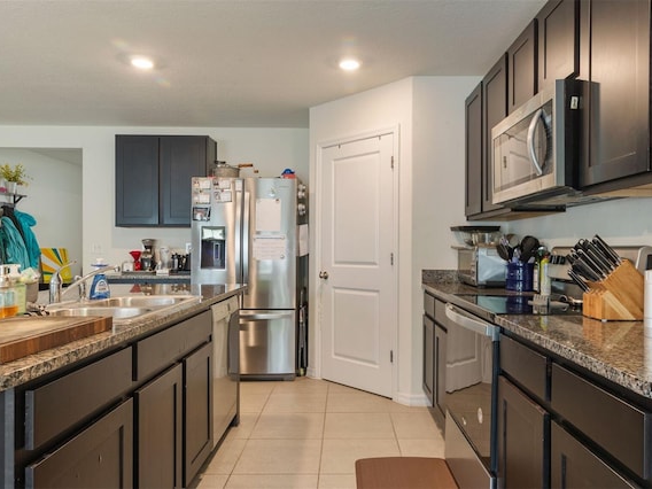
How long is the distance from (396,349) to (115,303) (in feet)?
6.54

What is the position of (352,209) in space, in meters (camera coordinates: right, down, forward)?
(0.23, -0.29, 3.52)

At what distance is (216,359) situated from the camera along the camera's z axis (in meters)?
2.25

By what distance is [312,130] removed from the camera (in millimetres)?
3841

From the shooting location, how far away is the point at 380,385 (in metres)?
3.31

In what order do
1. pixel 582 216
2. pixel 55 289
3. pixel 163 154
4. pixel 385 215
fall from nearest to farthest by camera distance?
pixel 55 289, pixel 582 216, pixel 385 215, pixel 163 154

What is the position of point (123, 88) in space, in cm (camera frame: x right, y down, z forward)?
(-165, -127, 347)

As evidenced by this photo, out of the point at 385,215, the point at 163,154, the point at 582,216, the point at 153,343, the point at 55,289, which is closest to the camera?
the point at 153,343

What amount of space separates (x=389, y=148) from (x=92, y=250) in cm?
341

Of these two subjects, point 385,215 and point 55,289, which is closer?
point 55,289

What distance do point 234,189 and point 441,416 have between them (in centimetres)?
247

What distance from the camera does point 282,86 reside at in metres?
3.38

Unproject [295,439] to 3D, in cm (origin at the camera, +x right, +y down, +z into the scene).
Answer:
(-18, 118, 257)

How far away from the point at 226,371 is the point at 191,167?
8.29 ft

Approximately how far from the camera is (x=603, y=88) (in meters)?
1.50

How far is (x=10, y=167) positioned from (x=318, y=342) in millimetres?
4778

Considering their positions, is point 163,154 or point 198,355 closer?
point 198,355

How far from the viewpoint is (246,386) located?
363cm

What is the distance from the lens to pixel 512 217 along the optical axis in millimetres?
2838

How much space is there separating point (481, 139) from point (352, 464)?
84.4 inches

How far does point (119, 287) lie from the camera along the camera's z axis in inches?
161

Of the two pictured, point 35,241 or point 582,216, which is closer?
point 582,216

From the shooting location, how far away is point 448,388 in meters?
2.26
